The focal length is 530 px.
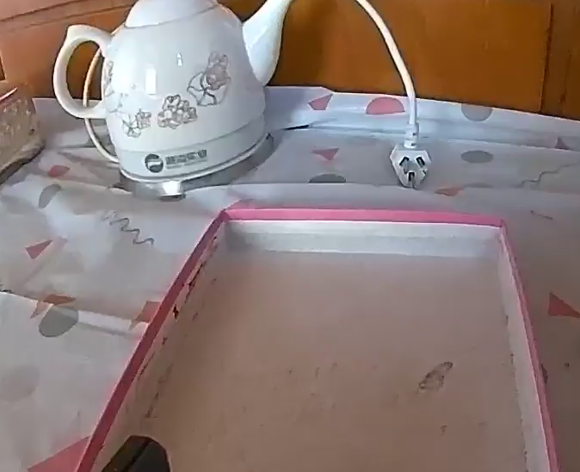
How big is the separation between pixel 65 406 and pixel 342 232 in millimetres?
204

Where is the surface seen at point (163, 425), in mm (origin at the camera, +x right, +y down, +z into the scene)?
(-65, 91, 244)

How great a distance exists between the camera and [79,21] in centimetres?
62.6

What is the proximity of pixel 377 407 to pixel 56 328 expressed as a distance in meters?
0.22

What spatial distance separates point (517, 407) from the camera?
0.23 metres

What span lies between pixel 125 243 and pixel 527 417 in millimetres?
304

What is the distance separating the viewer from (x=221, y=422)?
243 mm

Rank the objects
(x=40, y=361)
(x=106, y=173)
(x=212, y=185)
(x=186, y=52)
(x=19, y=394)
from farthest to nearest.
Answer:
(x=106, y=173), (x=212, y=185), (x=186, y=52), (x=40, y=361), (x=19, y=394)

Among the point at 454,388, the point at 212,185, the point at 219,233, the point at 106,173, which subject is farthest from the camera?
the point at 106,173

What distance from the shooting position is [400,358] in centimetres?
26.5

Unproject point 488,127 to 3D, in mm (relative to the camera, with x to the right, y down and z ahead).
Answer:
(190, -108, 482)

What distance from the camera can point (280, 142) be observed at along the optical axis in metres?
0.52

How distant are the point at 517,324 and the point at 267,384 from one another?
0.13 meters

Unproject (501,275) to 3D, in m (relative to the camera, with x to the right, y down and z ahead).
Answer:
(0.126, 0.023, 0.297)

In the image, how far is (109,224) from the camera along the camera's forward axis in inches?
16.24

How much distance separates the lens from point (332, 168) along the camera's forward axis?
1.518ft

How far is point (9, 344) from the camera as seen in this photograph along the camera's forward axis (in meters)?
0.32

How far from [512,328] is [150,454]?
0.722 ft

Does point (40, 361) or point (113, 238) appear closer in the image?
point (40, 361)

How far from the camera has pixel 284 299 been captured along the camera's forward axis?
1.035ft

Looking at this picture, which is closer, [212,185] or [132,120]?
[132,120]

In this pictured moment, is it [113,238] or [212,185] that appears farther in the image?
[212,185]

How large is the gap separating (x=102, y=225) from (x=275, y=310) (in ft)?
0.62
